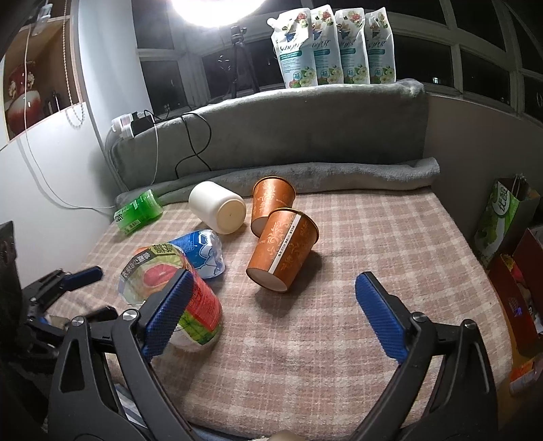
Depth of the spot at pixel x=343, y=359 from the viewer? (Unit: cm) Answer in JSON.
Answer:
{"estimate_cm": 15.5}
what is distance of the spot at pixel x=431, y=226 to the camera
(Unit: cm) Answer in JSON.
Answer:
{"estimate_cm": 26.1}
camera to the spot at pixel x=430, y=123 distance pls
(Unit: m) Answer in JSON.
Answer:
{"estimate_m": 0.310}
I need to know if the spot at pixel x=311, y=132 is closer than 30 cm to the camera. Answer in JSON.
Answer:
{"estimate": false}
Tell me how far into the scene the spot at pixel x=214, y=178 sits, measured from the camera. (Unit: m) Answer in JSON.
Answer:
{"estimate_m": 0.443}
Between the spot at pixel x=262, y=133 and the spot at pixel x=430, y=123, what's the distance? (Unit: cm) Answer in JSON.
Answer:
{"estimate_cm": 35.6}
